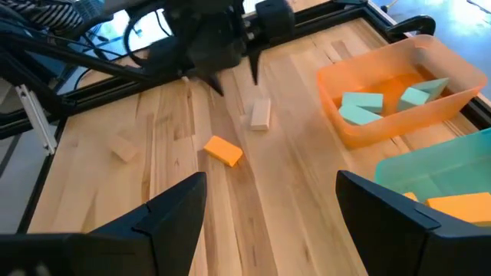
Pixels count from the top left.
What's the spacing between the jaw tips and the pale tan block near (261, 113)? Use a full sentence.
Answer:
The straight-line distance between the gripper tips and the pale tan block near (261, 113) is 13.5 inches.
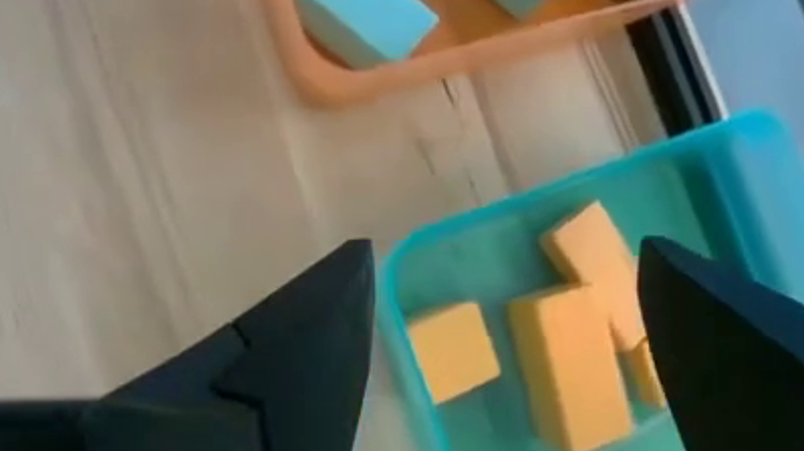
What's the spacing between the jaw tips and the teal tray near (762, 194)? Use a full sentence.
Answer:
The straight-line distance between the gripper tips and the teal tray near (762, 194) is 10.2 inches.
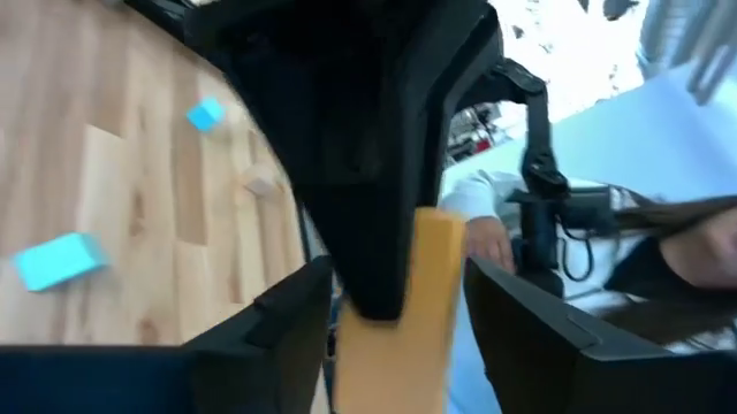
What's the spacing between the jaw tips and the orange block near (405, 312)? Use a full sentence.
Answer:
The straight-line distance between the gripper tips and the orange block near (405, 312) is 0.5 inches.
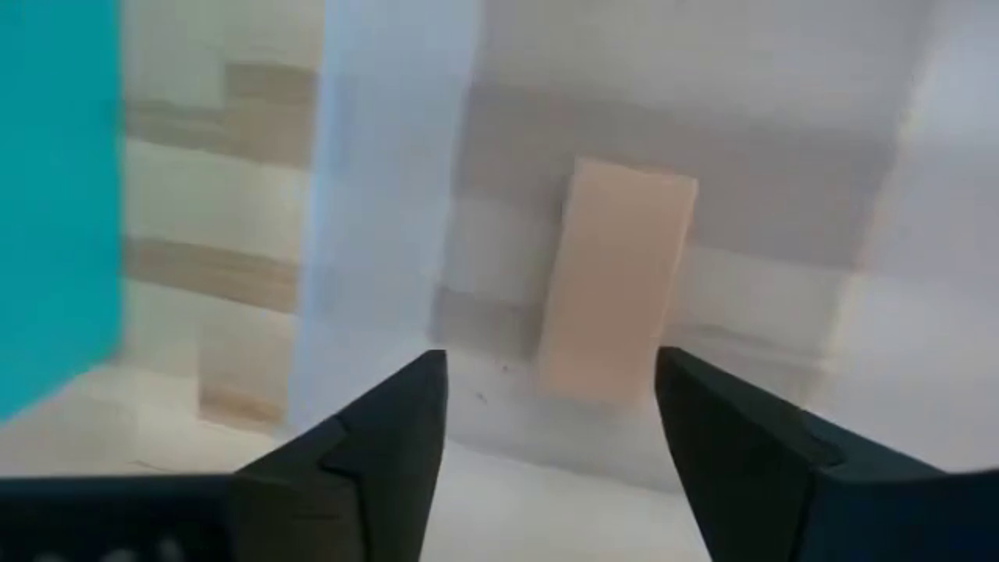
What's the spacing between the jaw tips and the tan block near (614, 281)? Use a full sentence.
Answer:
The straight-line distance between the gripper tips and the tan block near (614, 281) is 1.3 inches.
